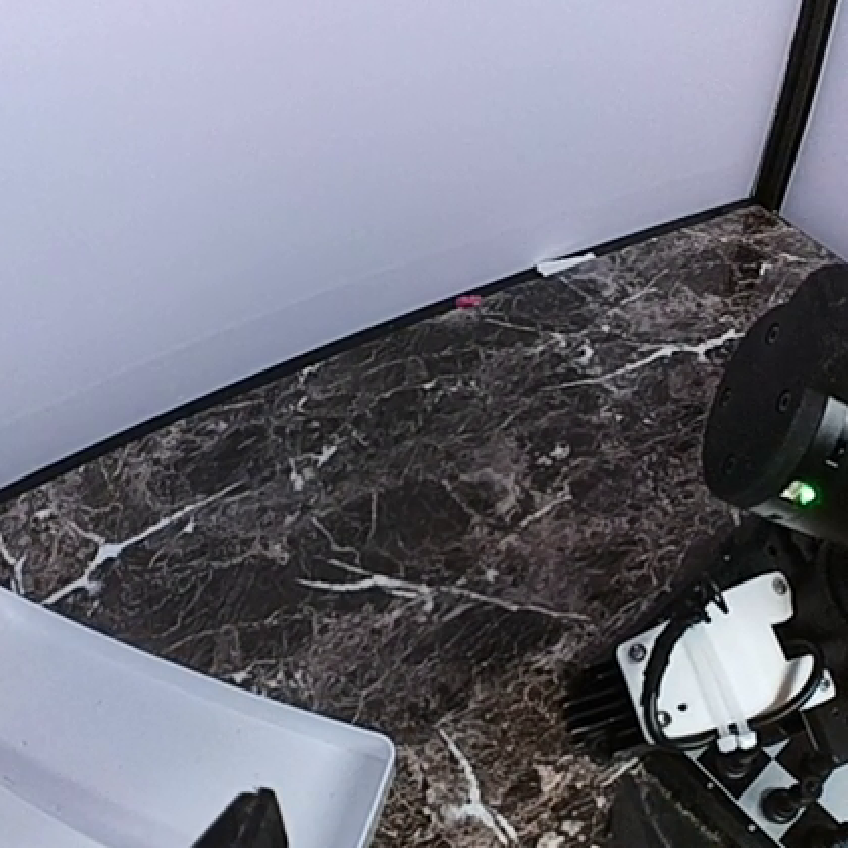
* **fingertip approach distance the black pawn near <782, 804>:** 12.8 centimetres
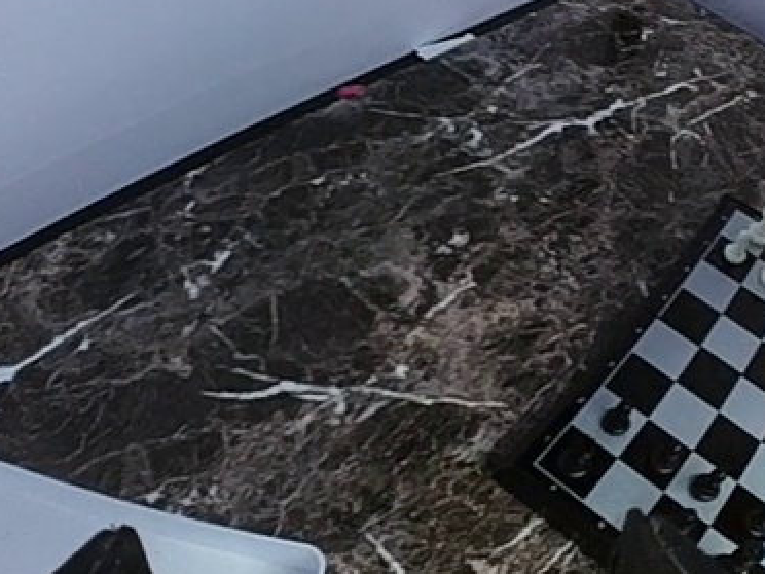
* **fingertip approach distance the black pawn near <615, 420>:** 20.8 centimetres
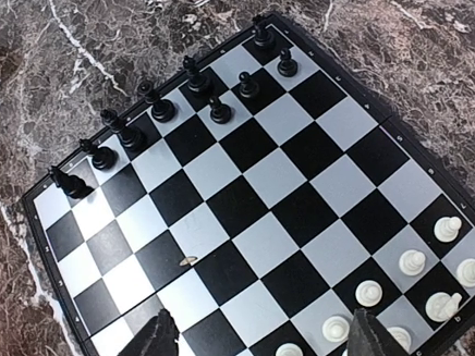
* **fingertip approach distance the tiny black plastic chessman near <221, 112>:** 19.2 centimetres
